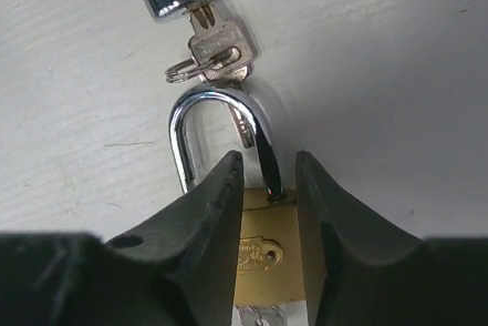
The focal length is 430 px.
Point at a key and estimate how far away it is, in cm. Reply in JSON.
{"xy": [265, 318], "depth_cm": 17.7}
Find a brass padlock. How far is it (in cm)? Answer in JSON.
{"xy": [270, 256], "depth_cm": 14.7}
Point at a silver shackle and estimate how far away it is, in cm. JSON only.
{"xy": [215, 111], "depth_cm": 15.6}
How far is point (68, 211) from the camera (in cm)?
19.3
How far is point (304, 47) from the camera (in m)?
0.140
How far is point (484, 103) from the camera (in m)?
0.128
